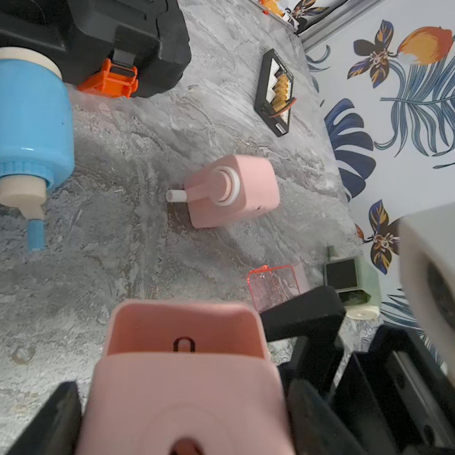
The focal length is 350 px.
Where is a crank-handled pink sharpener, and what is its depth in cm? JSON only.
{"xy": [186, 454], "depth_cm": 7.2}
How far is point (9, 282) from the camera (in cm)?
23.6
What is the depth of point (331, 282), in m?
0.526
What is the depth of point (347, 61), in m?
0.774
